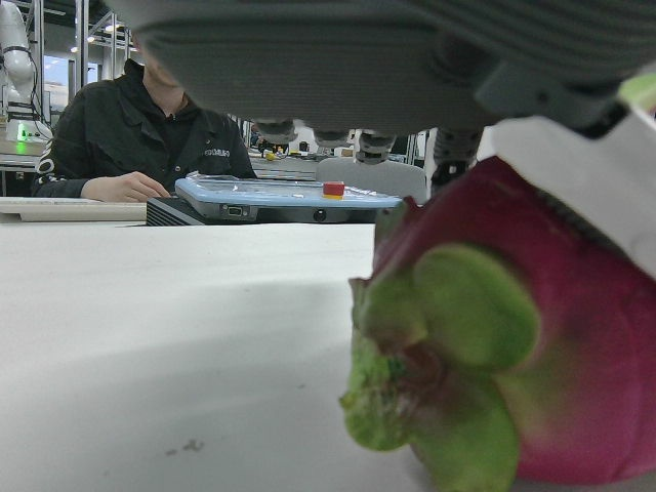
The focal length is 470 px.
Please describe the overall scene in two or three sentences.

A pink and green dragon fruit is seen up close above a white surface, with a grey robotic hand overhead. Behind it, a person in a dark jacket sits near a flat device with a light blue edge. A white robotic arm and metal framing are visible in the background.

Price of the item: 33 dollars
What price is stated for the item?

33 dollars

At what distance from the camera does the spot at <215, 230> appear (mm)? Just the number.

439

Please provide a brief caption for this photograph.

Robotic gripper beside a dragon fruit

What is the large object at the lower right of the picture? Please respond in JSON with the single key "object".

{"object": "dragon fruit"}

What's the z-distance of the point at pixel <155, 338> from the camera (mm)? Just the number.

210

